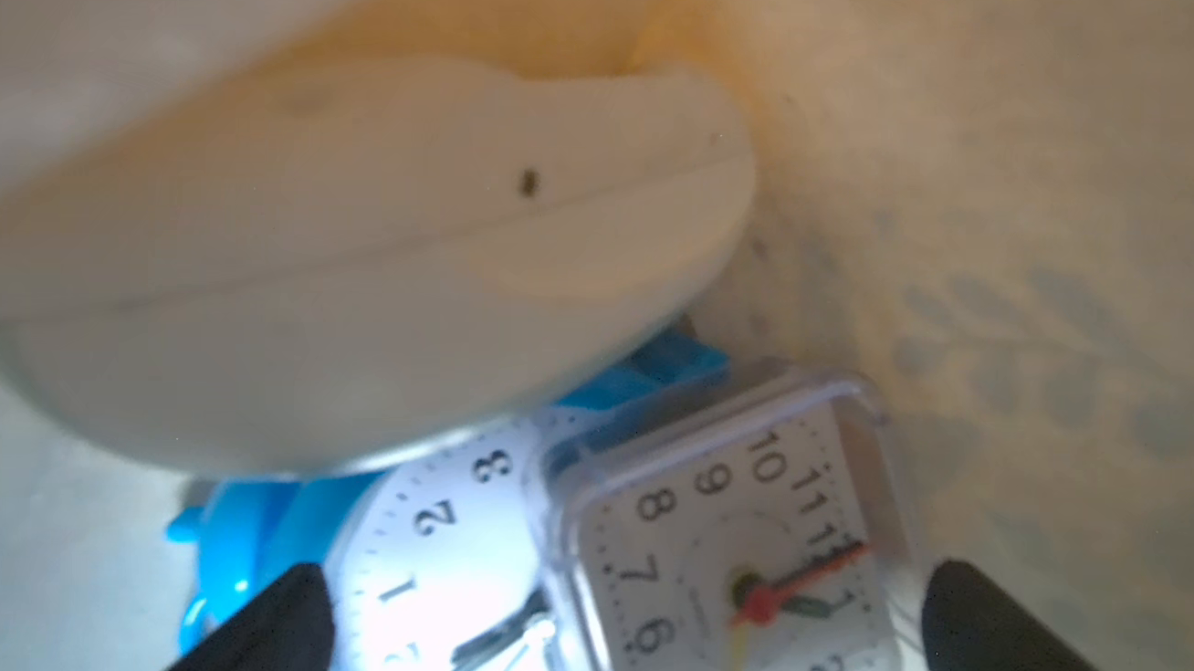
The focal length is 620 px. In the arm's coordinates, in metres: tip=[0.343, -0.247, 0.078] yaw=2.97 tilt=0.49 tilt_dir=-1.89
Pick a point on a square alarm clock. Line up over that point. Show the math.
Square alarm clock: at (726, 590)
Spot straight below the gripper: (620, 562)
Gap right in the picture ≈ 0.018 m
Gap up in the picture ≈ -0.007 m
Picture right, in the arm's axes = (cos(yaw), sin(yaw)) = (cos(2.97), sin(2.97)) = (-0.985, 0.171)
Picture up, in the arm's axes = (-sin(yaw), cos(yaw)) = (-0.171, -0.985)
Move = gap right × picture right + gap up × picture up = 0.018 × (-0.985, 0.171) + (-0.007) × (-0.171, -0.985) = (-0.017, 0.010) m
New position = tip + move = (0.343, -0.247) + (-0.017, 0.010) = (0.326, -0.237) m
Distance to move = √((-0.017)² + 0.010²) = 0.01972 m
Lined up to begin with (within 0.02 m)? 0.01972 < 0.02, so yes
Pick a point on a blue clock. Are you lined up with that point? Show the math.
Blue clock: at (256, 529)
Spot straight below the gripper: (620, 562)
Gap right in the picture ≈ -0.075 m
Gap up in the picture ≈ -0.004 m
Picture right, in the arm's axes = (cos(yaw), sin(yaw)) = (cos(2.97), sin(2.97)) = (-0.985, 0.171)
Picture up, in the arm's axes = (-sin(yaw), cos(yaw)) = (-0.171, -0.985)
Move = gap right × picture right + gap up × picture up = -0.075 × (-0.985, 0.171) + (-0.004) × (-0.171, -0.985) = (0.075, -0.009) m
New position = tip + move = (0.343, -0.247) + (0.075, -0.009) = (0.418, -0.256) m
Distance to move = √(0.075² + (-0.009)²) = 0.076 m
Lined up (within 0.02 m)? 0.076 ≥ 0.02, so no
